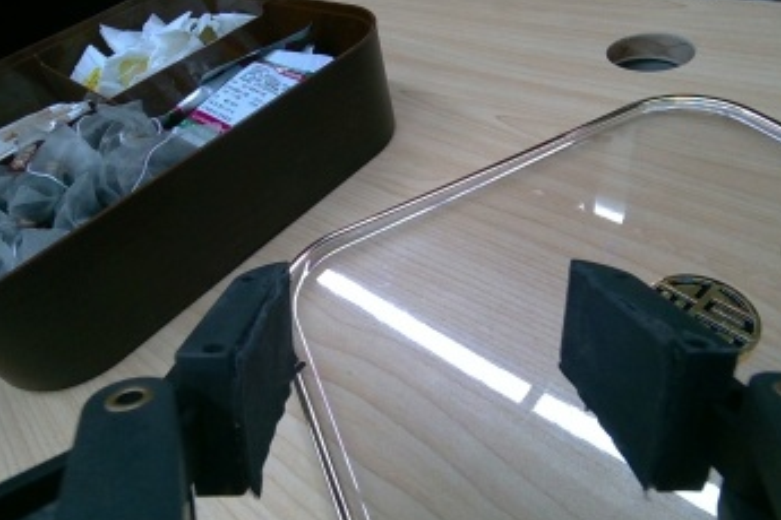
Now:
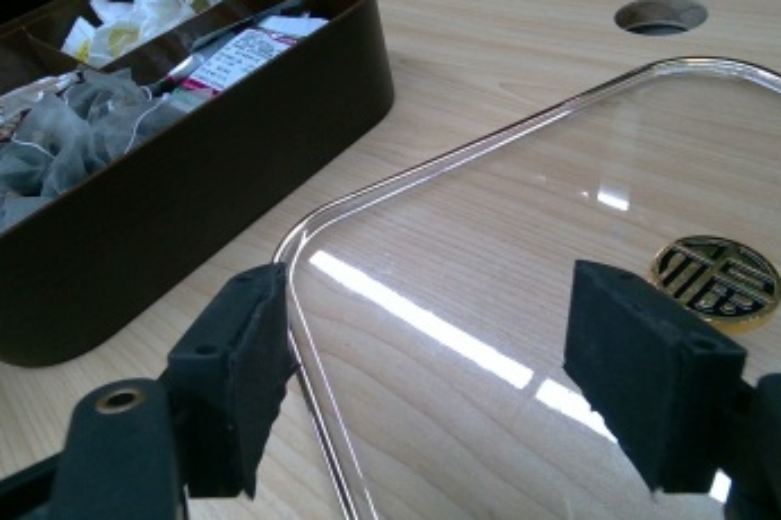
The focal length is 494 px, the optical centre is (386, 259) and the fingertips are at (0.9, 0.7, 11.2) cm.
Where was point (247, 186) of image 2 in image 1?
[254, 216]
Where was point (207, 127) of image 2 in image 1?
[218, 160]
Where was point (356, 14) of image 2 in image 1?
[359, 52]
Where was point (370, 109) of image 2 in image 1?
[371, 141]
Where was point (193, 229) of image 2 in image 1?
[200, 257]
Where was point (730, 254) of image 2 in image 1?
[712, 292]
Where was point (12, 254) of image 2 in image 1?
[28, 284]
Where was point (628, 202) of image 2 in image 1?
[619, 236]
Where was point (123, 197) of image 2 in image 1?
[135, 229]
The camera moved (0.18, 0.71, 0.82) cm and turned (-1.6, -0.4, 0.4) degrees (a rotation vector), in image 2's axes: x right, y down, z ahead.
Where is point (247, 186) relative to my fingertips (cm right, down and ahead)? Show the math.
In image 1: (254, 216)
Lens distortion: small
With the camera's turn undone = (254, 216) rotated by (1.6, 0.4, -0.4) degrees = (257, 203)
Shift in y = 203 - 186 = 17 px
Pixels from centre = 203 - 259 = -56 px
Depth = (focal length * move down - pixels from centre * move ahead) / shift = (494 * 0.71 - (-56) * 0.82) / 17 = (350.74 - (-45.92)) / 17 = 396.66 / 17 = 23.3 cm
Right of the camera = (x - centre x) * depth / focal length = (247 - 386) * 23.3 / 494 = -6.6 cm
Down from the camera = (y - centre y) * depth / focal length = (186 - 259) * 23.3 / 494 = -3.4 cm
From the fingertips = (right, down, depth) - fingertips = (-6.6, -3.4, 23.3) - (0.9, 0.7, 11.2) = (-7.5, -4.1, 12.1) cm
Is that point where the fingertips would close? no
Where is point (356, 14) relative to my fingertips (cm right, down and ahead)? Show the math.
In image 1: (359, 52)
Lens distortion: small
With the camera's turn undone = (359, 52) rotated by (1.6, 0.4, -0.4) degrees = (361, 36)
Shift in y = 36 - 14 = 22 px
Pixels from centre = 36 - 259 = -223 px
Depth = (focal length * move down - pixels from centre * move ahead) / shift = (494 * 0.71 - (-223) * 0.82) / 22 = (350.74 - (-182.86)) / 22 = 533.6 / 22 = 24.3 cm
Right of the camera: about -1.5 cm
Down from the camera: about -12.2 cm
From the fingertips = (right, down, depth) - fingertips = (-1.5, -12.2, 24.3) - (0.9, 0.7, 11.2) = (-2.4, -12.9, 13.1) cm
Is that point where the fingertips would close? no
